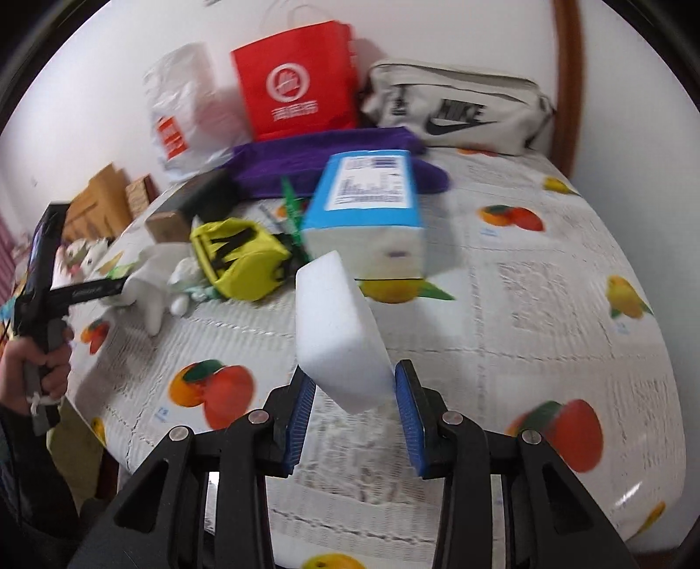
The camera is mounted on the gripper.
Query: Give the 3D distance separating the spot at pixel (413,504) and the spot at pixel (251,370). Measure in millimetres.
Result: Roughly 139 mm.
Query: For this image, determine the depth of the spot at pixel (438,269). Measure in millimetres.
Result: Roughly 224 mm from the viewpoint.
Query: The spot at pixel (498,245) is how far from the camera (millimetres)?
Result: It's about 235 mm away.
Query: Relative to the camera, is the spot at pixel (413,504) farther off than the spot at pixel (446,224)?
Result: No.
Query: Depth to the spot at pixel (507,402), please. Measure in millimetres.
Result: Looks like 139 mm.
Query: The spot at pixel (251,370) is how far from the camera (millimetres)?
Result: I'd estimate 179 mm.
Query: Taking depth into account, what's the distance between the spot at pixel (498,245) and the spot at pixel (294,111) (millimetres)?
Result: Estimated: 464 mm.
